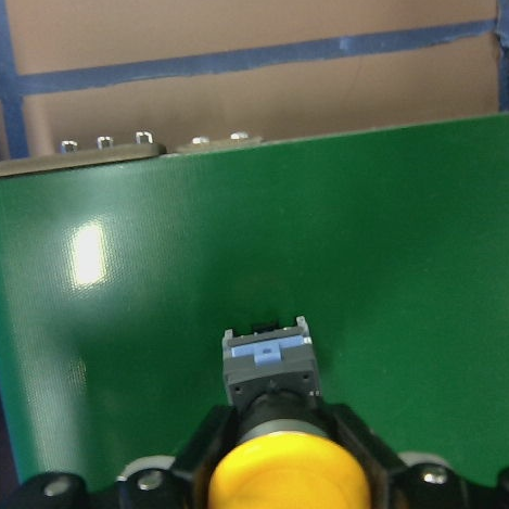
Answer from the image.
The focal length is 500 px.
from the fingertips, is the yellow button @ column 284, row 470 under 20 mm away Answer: No.
